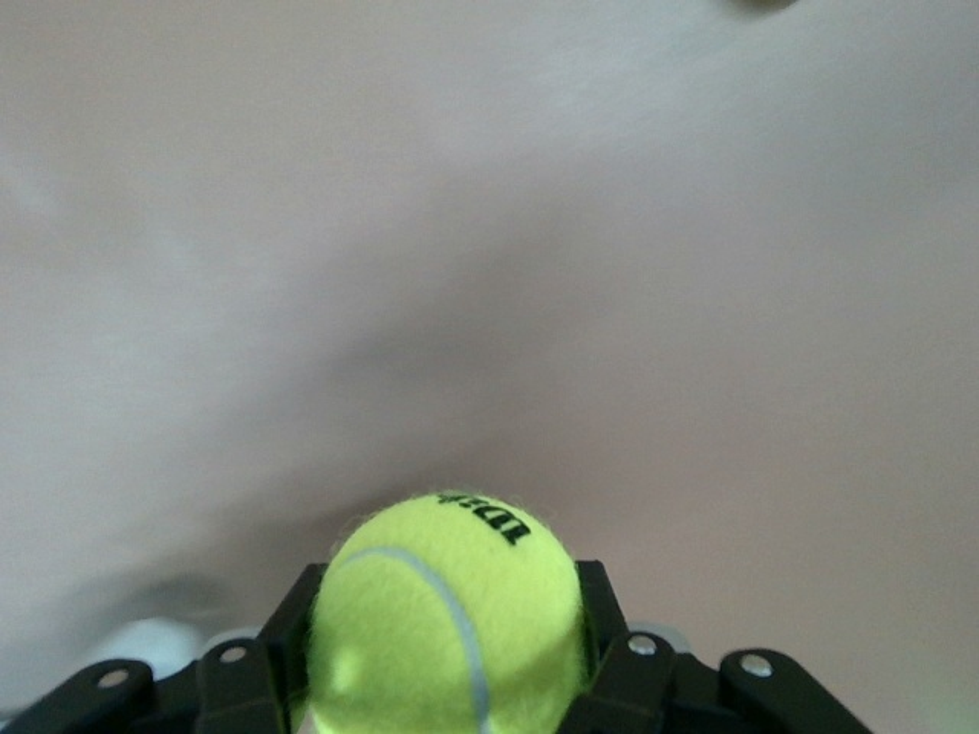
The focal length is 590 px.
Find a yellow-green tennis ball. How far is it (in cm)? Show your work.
Location: (447, 627)
Opposite edges: (312, 613), (582, 613)
Apparent span = 582 - 312 = 270 px
Real span ~ 6.1 cm
Distance from the camera = focal length * real span / apparent span = 590 * 6.1 / 270 = 13.3 cm
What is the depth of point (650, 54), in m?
0.356
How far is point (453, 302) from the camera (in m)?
0.425
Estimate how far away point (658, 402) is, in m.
0.437
